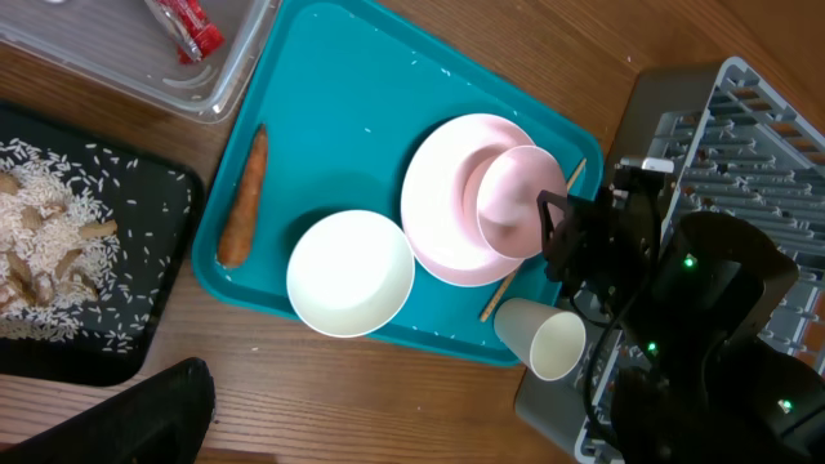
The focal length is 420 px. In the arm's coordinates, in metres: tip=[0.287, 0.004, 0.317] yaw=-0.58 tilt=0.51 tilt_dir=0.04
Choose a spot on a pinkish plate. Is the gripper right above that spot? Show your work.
Pinkish plate: at (477, 135)
Going straight down, the gripper lands at: (267, 214)
Gap right in the image ≈ 0.216 m
Gap up in the image ≈ 0.078 m
Image right, in the arm's axes = (cos(yaw), sin(yaw)) = (cos(-0.58), sin(-0.58)) = (0.836, -0.548)
Image up, in the arm's axes = (-sin(yaw), cos(yaw)) = (0.548, 0.836)
Move = gap right × image right + gap up × image up = 0.216 × (0.836, -0.548) + 0.078 × (0.548, 0.836) = (0.223, -0.053) m
Goal = tip + move = (0.287, 0.004) + (0.223, -0.053) = (0.510, -0.049) m
Length of the move = √(0.223² + (-0.053)²) = 0.229 m
Lined up (within 0.02 m)? 0.229 ≥ 0.02, so no
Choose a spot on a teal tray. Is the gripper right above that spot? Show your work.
Teal tray: at (359, 84)
Going straight down, the gripper lands at: (267, 214)
Gap right in the image ≈ 0.088 m
Gap up in the image ≈ 0.122 m
Image right, in the arm's axes = (cos(yaw), sin(yaw)) = (cos(-0.58), sin(-0.58)) = (0.836, -0.548)
Image up, in the arm's axes = (-sin(yaw), cos(yaw)) = (0.548, 0.836)
Move = gap right × image right + gap up × image up = 0.088 × (0.836, -0.548) + 0.122 × (0.548, 0.836) = (0.140, 0.054) m
Goal = tip + move = (0.287, 0.004) + (0.140, 0.054) = (0.427, 0.058) m
Length of the move = √(0.140² + 0.054²) = 0.150 m
Lined up (within 0.02 m)? 0.150 ≥ 0.02, so no
